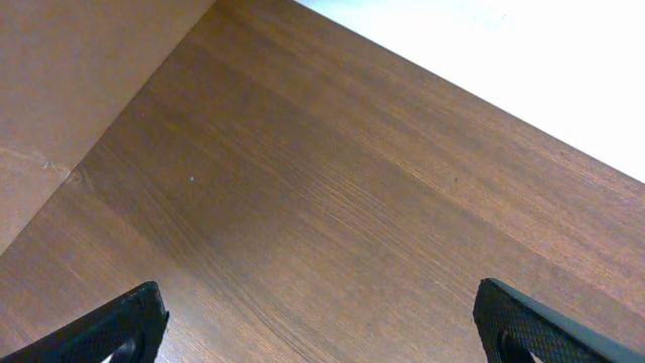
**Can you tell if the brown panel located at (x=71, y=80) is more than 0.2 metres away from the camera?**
yes

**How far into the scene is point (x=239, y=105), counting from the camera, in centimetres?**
approximately 49 centimetres

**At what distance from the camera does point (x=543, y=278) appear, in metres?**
approximately 0.39 metres

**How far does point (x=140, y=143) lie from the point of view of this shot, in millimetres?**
approximately 494 millimetres

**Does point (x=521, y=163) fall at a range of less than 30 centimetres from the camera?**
no

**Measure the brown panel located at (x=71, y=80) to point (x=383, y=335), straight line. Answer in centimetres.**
approximately 51 centimetres

